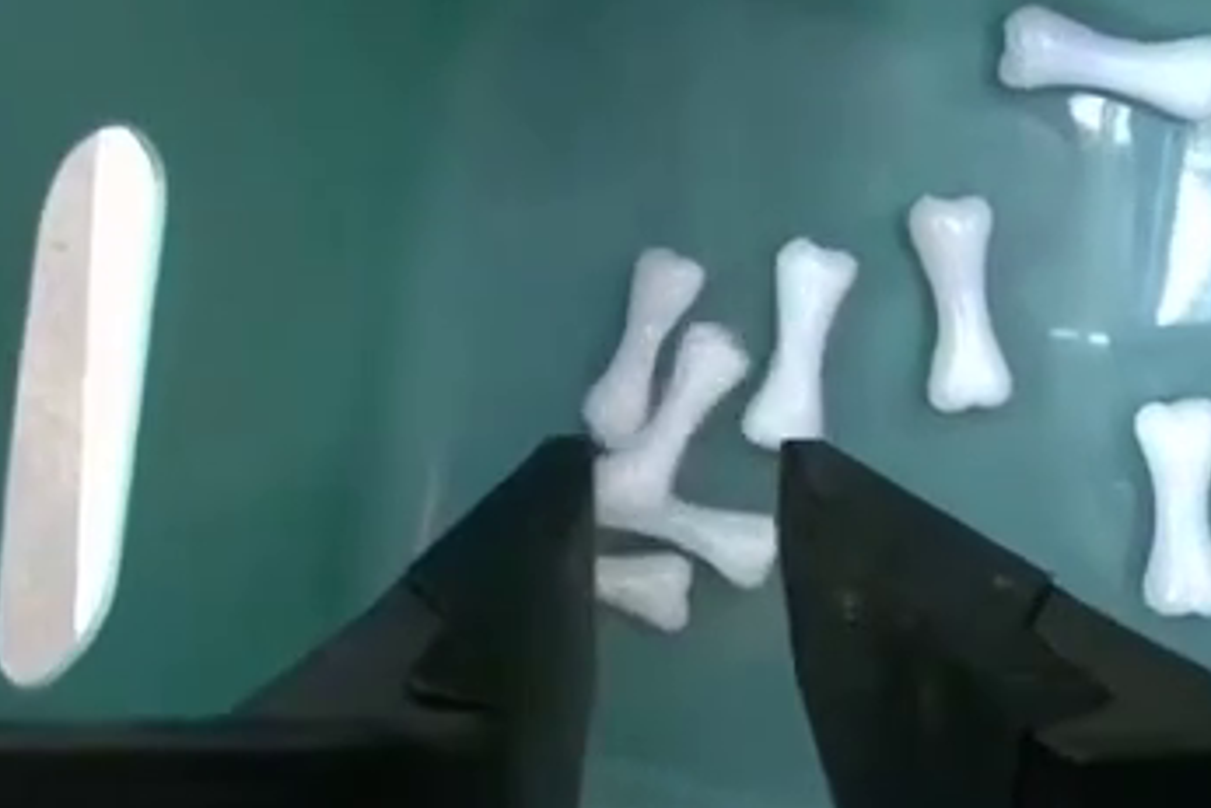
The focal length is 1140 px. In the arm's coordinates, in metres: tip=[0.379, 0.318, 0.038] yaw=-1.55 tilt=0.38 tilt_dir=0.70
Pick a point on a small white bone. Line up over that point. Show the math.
Small white bone: pixel (666, 278)
Where the gripper would land: (732, 432)
Gap right in the picture ≈ -0.009 m
Gap up in the picture ≈ 0.019 m
Picture right, in the arm's axes = (cos(yaw), sin(yaw)) = (cos(-1.55), sin(-1.55)) = (0.021, -1.000)
Picture up, in the arm's axes = (-sin(yaw), cos(yaw)) = (1.000, 0.021)
Move = gap right × picture right + gap up × picture up = -0.009 × (0.021, -1.000) + 0.019 × (1.000, 0.021) = (0.019, 0.009) m
Target = tip + move = (0.379, 0.318) + (0.019, 0.009) = (0.398, 0.327) m
Distance to move = √(0.019² + 0.009²) = 0.021 m
Lined up before the move (within 0.02 m)? 0.021 ≥ 0.02, so no
